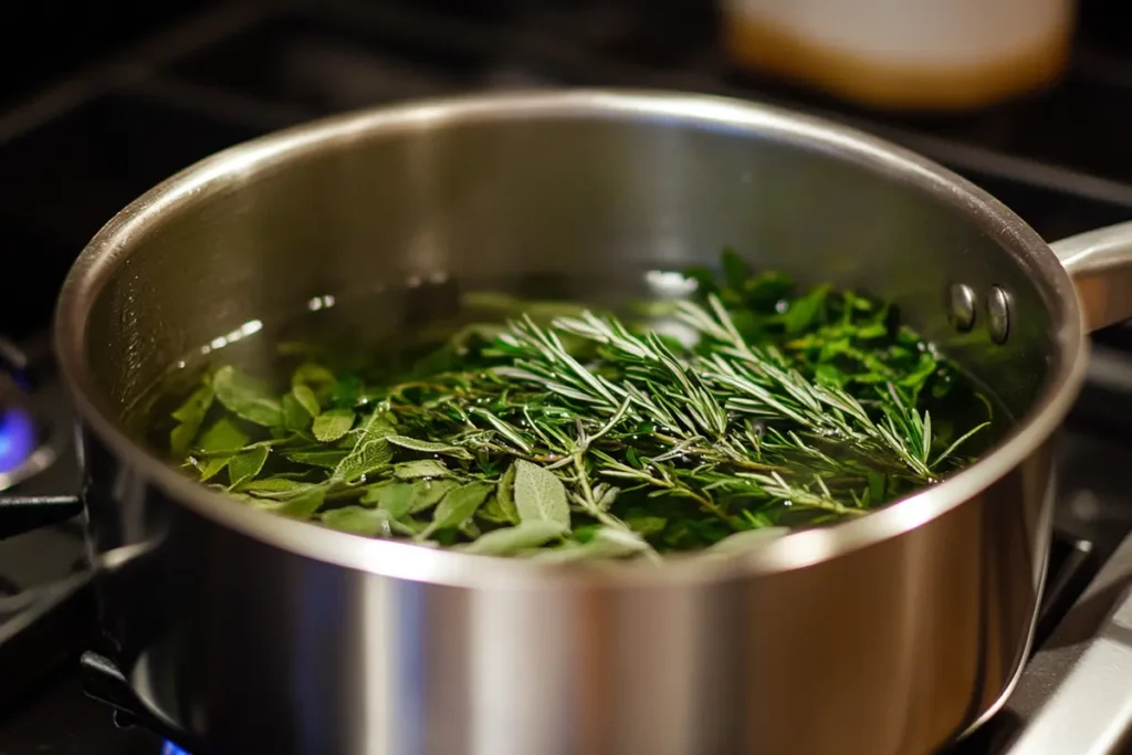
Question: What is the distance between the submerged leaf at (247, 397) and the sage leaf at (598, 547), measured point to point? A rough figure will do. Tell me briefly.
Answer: About 120 mm apart.

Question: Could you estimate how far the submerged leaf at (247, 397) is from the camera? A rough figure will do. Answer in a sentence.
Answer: I'd say 475 mm.

